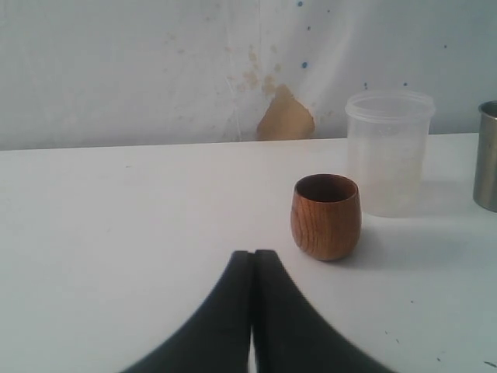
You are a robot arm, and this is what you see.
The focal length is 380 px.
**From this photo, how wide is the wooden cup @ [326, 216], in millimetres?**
Somewhere near 74 millimetres.

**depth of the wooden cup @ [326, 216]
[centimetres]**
Approximately 38.2 centimetres.

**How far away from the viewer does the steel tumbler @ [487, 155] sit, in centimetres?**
Close to 46.7 centimetres.

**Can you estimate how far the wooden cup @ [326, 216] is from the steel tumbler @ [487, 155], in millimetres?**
236 millimetres

